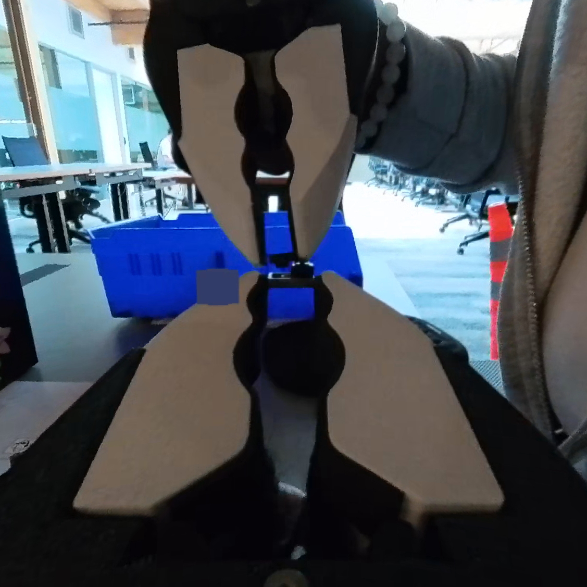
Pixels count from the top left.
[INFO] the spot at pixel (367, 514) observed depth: 69 millimetres
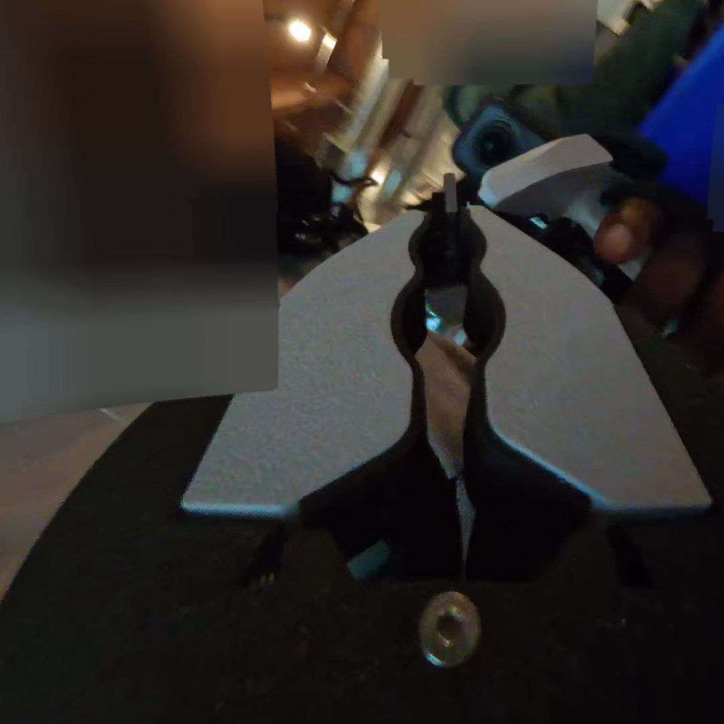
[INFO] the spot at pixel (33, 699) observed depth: 61 millimetres
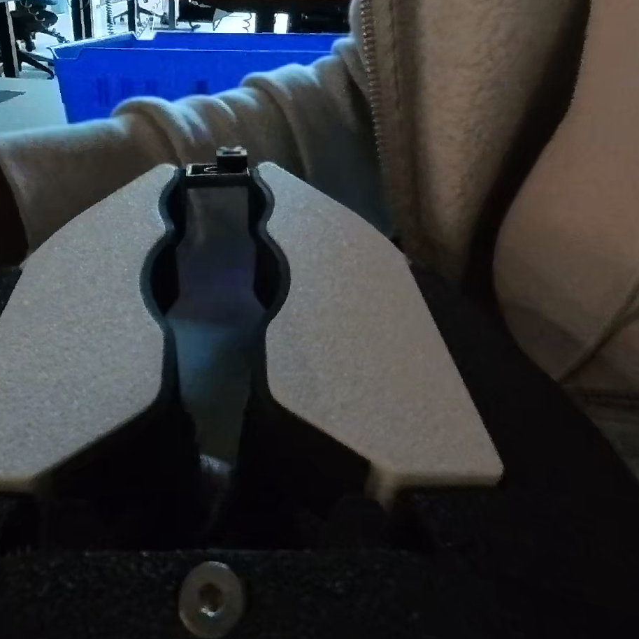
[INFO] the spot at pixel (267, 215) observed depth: 105 millimetres
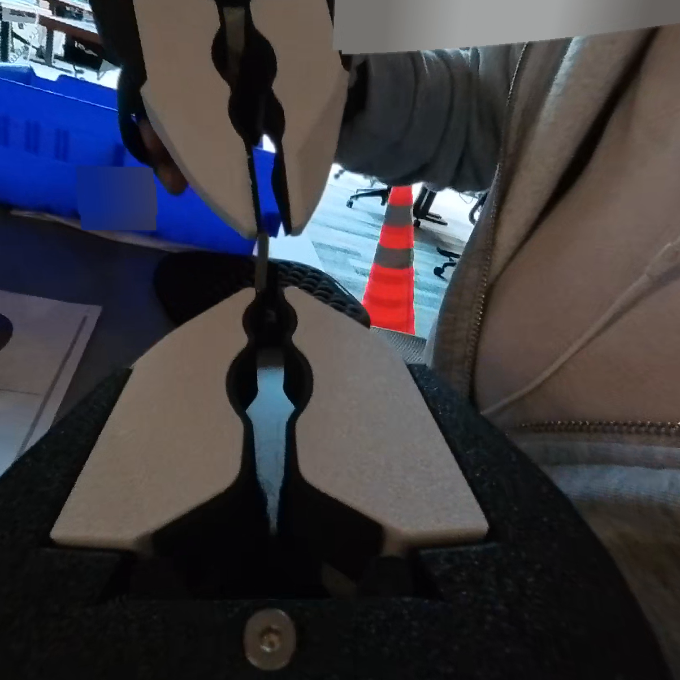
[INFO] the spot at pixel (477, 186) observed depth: 354 millimetres
